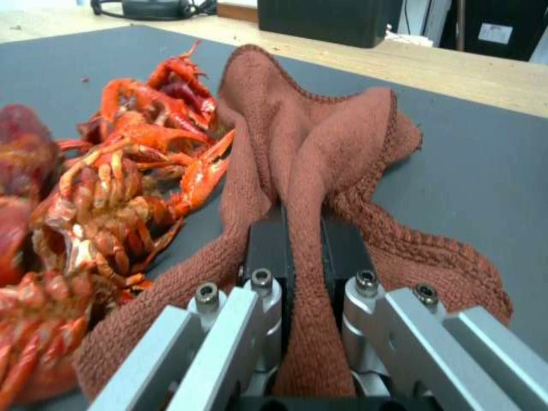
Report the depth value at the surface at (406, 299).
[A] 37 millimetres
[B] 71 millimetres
B
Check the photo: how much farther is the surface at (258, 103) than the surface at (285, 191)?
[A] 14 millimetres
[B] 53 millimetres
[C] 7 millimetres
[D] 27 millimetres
D
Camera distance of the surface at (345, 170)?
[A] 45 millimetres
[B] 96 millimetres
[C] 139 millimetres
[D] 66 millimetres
C
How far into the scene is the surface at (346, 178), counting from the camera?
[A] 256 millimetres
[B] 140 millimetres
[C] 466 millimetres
B
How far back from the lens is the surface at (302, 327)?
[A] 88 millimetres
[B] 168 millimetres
A
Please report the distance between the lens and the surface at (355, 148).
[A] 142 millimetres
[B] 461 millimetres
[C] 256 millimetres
A
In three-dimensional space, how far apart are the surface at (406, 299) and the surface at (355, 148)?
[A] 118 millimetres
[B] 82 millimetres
B
